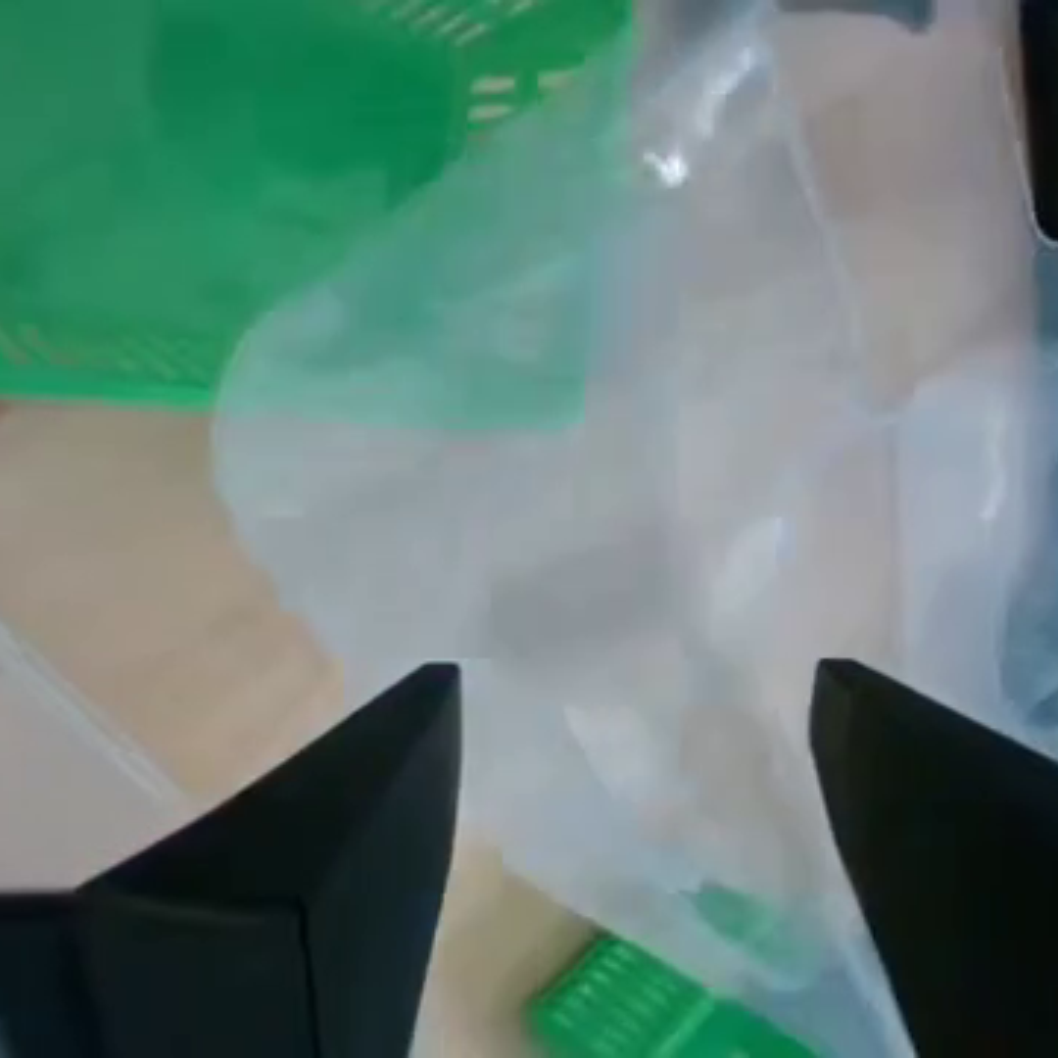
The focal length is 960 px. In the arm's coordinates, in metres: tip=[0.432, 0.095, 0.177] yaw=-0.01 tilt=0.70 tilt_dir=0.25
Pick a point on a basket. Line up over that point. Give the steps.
Basket: pixel (168, 145)
Going straight down, the gripper lands at: (159, 502)
Error right in the image ≈ 0.007 m
Error up in the image ≈ 0.086 m
Image right, in the arm's axes = (cos(yaw), sin(yaw)) = (cos(-0.01), sin(-0.01)) = (1.000, -0.010)
Image up, in the arm's axes = (-sin(yaw), cos(yaw)) = (0.010, 1.000)
Move = error right · image right + error up · image up = 0.007 · (1.000, -0.010) + 0.086 · (0.010, 1.000) = (0.008, 0.086) m
Goal = tip + move = (0.432, 0.095) + (0.008, 0.086) = (0.440, 0.181) m
Distance to move = √(0.008² + 0.086²) = 0.086 m
Already lined up (within 0.02 m)? 0.086 ≥ 0.02, so no
